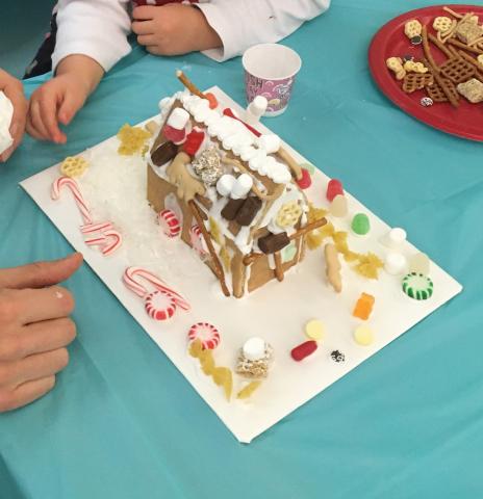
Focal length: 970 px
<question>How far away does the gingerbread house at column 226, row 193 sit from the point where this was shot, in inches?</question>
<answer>Somewhere near 28.1 in.</answer>
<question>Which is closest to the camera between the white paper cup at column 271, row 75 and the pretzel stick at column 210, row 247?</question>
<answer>The pretzel stick, by the look of it.</answer>
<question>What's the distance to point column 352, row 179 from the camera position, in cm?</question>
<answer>I'd estimate 85.9 cm.</answer>
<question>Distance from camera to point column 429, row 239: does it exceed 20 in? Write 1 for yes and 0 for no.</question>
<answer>1</answer>
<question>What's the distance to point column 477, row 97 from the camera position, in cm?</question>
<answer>It's 90.1 cm away.</answer>
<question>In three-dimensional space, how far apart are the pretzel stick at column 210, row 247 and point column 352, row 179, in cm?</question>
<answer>roughly 17.3 cm</answer>
